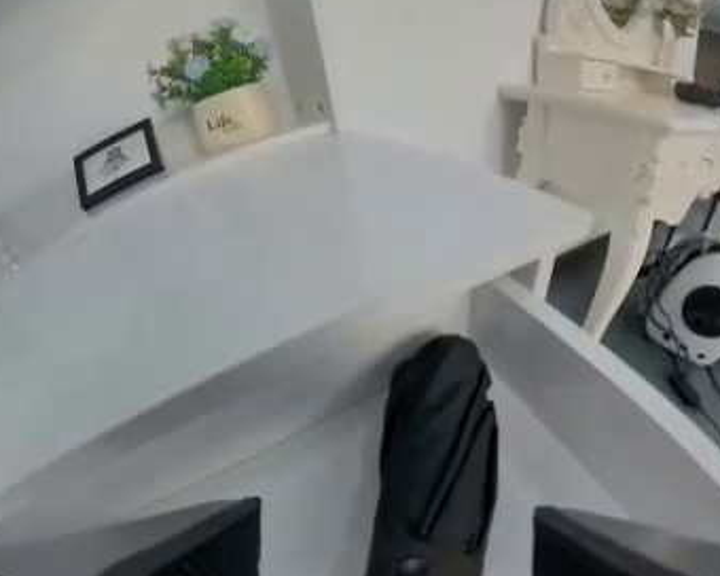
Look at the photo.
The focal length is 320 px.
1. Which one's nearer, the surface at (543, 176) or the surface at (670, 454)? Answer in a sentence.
The nearer one is the surface at (670, 454).
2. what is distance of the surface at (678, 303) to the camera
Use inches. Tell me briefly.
About 28.4 inches.
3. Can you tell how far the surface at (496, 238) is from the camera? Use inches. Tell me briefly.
Somewhere near 6.0 inches.
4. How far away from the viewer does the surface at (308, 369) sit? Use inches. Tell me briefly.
Maybe 7.9 inches.
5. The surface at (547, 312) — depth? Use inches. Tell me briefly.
6.7 inches from the camera.
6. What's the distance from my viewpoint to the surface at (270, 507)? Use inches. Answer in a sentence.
The camera is 7.2 inches from the surface at (270, 507).
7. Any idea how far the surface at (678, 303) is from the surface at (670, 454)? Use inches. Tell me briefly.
Just about 41.3 inches.
